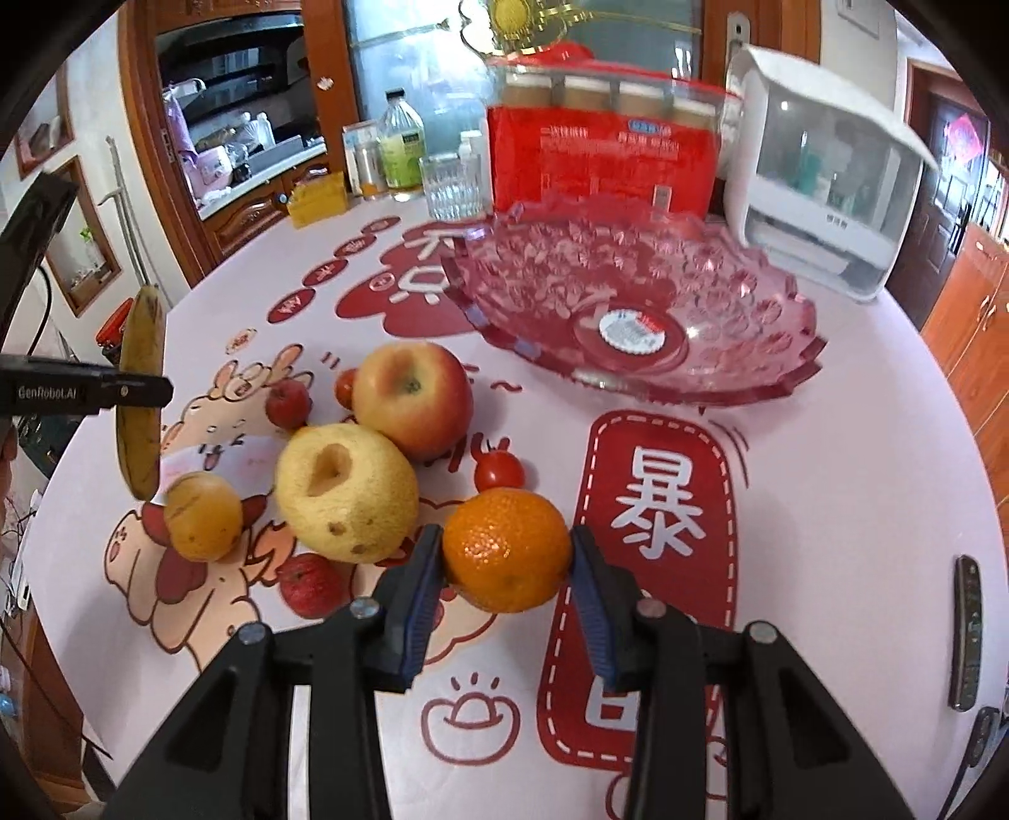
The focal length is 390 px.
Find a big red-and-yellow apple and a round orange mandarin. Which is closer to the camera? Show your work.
Big red-and-yellow apple: at (414, 400), depth ≈ 19.3 cm
Round orange mandarin: at (506, 550), depth ≈ 10.0 cm
Compare the depths: 10.0 < 19.3
Answer: round orange mandarin
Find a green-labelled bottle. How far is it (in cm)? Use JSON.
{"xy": [400, 147], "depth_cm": 46.3}
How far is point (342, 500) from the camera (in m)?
0.151
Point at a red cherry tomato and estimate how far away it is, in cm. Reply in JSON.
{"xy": [499, 472], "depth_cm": 19.6}
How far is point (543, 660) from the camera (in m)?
0.157
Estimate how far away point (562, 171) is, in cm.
38.4
